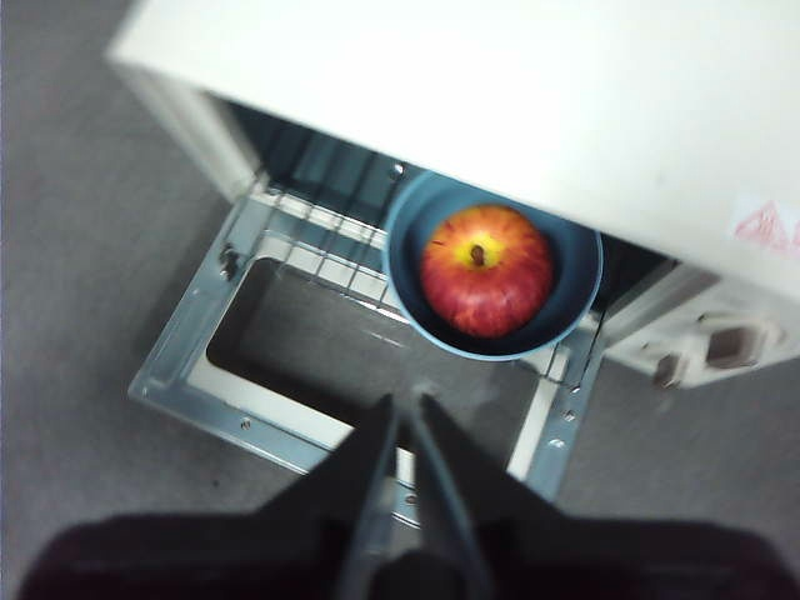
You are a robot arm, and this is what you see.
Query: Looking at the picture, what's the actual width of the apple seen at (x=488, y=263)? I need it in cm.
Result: Approximately 7.1 centimeters.
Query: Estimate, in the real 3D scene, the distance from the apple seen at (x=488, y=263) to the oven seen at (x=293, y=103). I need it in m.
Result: Roughly 0.125 meters.
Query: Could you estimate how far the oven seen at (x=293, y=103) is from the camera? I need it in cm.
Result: About 25.5 centimeters from the camera.
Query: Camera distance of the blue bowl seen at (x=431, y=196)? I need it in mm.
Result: Roughly 312 millimeters.
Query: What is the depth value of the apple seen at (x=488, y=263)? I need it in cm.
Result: The camera is 29.8 centimeters from the apple seen at (x=488, y=263).
